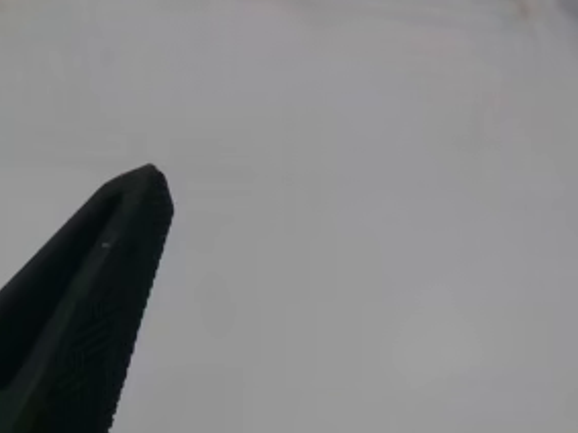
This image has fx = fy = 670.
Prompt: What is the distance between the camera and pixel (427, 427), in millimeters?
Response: approx. 241 millimeters

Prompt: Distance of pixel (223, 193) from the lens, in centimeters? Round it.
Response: approx. 33 centimeters

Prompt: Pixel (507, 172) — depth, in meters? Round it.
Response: approx. 0.35 meters

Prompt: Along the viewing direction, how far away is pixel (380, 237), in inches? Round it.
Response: approx. 12 inches

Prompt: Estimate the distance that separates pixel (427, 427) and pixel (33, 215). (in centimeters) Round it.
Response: approx. 20 centimeters

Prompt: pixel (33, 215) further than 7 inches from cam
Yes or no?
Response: yes

